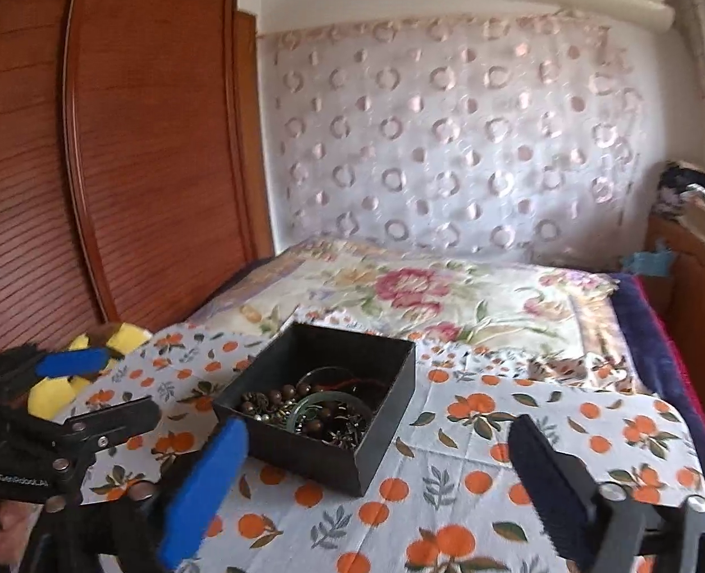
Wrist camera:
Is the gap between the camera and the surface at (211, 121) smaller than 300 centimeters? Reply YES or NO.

YES.

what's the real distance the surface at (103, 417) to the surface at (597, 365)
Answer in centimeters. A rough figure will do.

It's about 81 centimeters.

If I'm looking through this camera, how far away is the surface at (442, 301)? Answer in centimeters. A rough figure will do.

105 centimeters.

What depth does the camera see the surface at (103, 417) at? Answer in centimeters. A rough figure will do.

Maybe 12 centimeters.

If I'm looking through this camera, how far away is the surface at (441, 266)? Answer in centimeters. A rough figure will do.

That's 129 centimeters.

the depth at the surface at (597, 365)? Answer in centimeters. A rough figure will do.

It's 60 centimeters away.

